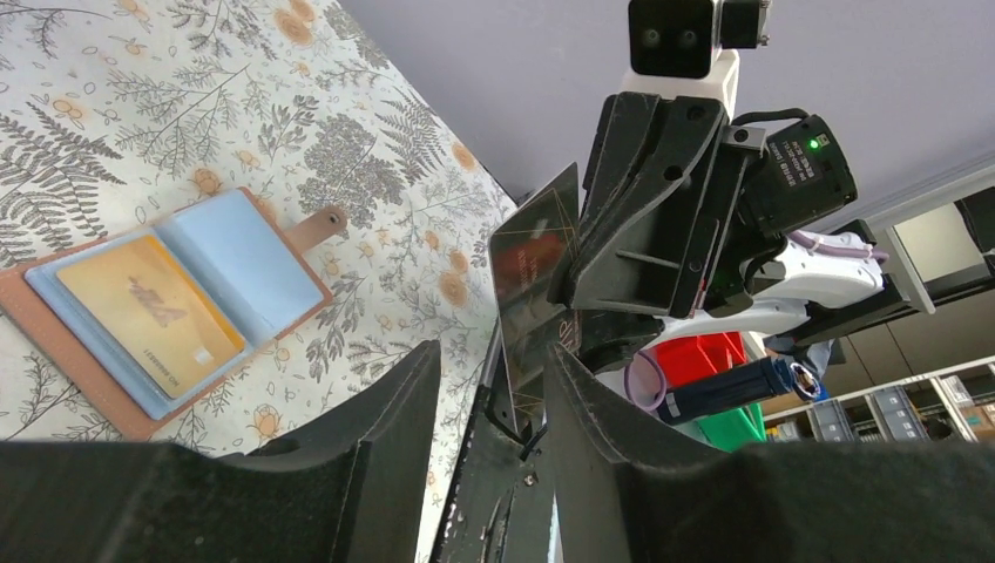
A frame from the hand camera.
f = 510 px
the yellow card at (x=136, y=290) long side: 3 in
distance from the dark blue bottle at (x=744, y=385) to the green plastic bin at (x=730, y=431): 7 in
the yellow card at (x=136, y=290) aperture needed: 2 in
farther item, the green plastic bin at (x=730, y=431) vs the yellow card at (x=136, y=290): the green plastic bin
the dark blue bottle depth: 28 in
